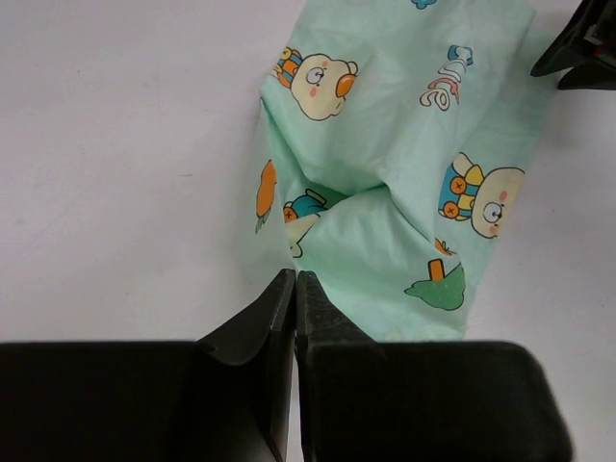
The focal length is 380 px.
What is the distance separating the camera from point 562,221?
343 mm

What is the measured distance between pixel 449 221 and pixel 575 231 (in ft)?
0.386

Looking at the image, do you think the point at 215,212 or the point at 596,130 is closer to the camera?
the point at 215,212

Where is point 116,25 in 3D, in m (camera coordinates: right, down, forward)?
(-0.187, -0.203, 0.359)

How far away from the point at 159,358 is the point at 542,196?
390 millimetres

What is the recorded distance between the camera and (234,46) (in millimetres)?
359

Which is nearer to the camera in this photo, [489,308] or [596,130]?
[489,308]

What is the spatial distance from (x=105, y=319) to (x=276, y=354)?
288 mm

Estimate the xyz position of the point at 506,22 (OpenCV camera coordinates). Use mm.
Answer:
(191, -208, 363)

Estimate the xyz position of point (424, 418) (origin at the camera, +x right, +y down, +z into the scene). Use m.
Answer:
(0.009, 0.015, 0.030)

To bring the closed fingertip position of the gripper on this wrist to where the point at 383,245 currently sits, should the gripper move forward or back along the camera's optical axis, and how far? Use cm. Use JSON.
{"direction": "forward", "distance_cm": 11.3}

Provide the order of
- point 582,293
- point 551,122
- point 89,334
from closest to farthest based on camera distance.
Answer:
point 89,334 < point 582,293 < point 551,122

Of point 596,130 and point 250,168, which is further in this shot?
point 596,130

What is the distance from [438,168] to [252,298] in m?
0.182

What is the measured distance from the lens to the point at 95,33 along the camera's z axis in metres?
0.357

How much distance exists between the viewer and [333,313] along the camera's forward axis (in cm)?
9.8

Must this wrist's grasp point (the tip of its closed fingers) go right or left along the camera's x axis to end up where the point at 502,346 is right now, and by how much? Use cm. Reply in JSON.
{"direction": "right", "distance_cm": 2.3}

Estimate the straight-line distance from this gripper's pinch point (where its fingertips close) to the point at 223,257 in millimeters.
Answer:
190

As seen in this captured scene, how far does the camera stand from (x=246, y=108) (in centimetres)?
34.8

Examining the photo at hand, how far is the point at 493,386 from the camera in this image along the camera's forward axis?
31mm

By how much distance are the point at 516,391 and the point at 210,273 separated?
311 mm

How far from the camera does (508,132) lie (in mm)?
354

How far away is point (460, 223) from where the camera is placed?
33.8 cm

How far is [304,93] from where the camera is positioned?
345mm

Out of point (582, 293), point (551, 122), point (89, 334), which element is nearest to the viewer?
point (89, 334)

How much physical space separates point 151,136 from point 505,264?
340mm

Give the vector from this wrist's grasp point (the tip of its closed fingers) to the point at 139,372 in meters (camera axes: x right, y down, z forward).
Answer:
(-0.009, -0.004, -0.117)
